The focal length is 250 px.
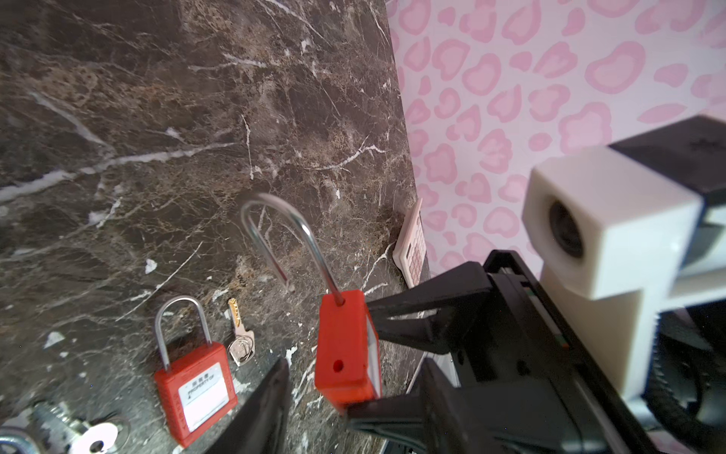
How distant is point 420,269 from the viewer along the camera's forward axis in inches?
20.81

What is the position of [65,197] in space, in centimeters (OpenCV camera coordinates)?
(-16.0, -1.5, 14.1)

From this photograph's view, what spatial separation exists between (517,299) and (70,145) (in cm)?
25.3

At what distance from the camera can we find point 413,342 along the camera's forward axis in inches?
6.28

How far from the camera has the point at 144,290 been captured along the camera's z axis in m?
0.167

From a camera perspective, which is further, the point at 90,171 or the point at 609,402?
the point at 90,171

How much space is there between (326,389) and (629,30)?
66.0 cm

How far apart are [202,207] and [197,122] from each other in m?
0.064

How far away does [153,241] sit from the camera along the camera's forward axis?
172mm

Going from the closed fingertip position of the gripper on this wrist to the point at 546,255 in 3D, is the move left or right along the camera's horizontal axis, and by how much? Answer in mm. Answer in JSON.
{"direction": "right", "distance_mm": 65}

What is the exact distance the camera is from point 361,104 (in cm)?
41.3

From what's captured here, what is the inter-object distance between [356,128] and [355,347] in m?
0.345

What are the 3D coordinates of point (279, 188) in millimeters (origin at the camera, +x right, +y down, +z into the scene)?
(-76, -36, 263)

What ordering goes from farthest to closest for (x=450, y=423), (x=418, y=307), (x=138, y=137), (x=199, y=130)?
(x=199, y=130) → (x=138, y=137) → (x=418, y=307) → (x=450, y=423)

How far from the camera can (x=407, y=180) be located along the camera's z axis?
54.2cm

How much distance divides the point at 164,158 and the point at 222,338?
135 millimetres

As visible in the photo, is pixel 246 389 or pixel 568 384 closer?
pixel 568 384

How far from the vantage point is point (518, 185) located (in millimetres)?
551

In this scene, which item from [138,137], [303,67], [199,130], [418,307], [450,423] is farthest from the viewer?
[303,67]

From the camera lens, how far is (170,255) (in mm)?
180

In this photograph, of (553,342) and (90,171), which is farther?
(90,171)

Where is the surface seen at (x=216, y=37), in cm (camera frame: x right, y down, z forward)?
(-11.8, -15.3, 21.9)

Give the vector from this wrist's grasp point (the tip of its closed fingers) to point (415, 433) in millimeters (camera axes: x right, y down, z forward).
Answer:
(26, 26, 7)

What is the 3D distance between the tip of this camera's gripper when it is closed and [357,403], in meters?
0.023

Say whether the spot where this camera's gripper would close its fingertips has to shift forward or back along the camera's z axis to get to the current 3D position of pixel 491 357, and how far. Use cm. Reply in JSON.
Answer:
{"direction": "forward", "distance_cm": 3.9}

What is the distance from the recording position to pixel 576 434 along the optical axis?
84 mm

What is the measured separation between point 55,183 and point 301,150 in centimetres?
19.6
